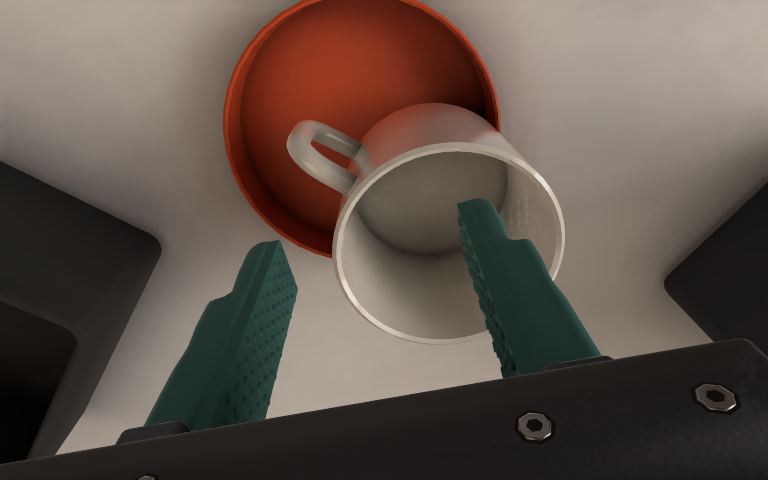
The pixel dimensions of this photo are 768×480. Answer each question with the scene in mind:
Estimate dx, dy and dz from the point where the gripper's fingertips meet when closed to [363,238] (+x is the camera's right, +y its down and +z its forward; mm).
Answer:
(-9, -3, 143)

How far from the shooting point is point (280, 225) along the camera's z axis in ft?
1.061

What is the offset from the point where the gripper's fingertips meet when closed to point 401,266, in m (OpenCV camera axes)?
(0.015, 0.015, 0.152)

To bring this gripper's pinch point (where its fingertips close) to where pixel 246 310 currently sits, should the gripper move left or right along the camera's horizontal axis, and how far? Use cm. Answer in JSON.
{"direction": "left", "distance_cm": 3.1}

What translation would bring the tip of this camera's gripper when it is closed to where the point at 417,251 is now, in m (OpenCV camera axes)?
(0.026, 0.005, 0.168)

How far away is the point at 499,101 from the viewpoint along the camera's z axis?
31.4 cm

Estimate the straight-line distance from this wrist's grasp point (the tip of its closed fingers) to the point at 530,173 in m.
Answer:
0.090

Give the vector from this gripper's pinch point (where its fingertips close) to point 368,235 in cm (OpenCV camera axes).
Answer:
(-0.7, -0.5, 15.4)

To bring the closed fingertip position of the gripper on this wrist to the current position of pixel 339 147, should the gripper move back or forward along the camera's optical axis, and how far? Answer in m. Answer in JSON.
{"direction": "forward", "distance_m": 0.112}

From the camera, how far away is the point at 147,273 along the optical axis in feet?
1.119

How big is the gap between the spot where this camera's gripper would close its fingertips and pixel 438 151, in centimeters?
6.8

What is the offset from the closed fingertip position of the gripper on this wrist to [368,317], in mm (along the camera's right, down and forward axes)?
(-5, 37, 88)

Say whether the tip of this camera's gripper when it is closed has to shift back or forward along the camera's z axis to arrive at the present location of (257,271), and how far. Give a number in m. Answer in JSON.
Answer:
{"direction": "back", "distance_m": 0.018}

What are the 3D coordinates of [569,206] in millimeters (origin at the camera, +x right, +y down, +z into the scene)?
(137, -25, 351)

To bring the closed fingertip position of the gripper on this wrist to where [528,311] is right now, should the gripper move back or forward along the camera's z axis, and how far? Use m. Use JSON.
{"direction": "back", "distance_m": 0.060}

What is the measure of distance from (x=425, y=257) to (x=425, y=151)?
13.1 centimetres

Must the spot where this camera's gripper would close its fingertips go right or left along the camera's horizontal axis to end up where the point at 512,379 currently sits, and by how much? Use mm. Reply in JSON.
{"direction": "right", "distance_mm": 21}

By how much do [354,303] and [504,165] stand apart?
131 millimetres

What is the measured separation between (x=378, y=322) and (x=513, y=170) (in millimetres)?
118

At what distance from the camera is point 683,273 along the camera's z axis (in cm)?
36.0
